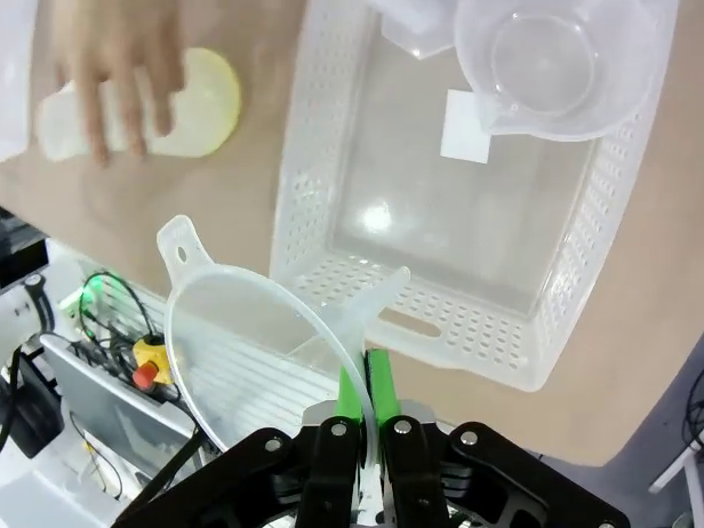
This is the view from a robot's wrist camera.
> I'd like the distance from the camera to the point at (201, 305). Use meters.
About 0.153 m from the camera.
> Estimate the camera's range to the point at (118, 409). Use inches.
33.9 in from the camera.
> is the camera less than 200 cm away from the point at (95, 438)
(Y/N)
Y.
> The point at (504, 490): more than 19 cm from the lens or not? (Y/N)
N.
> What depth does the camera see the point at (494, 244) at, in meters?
Depth: 0.315 m.
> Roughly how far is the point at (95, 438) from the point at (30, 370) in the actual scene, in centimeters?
I get 136.0 cm.
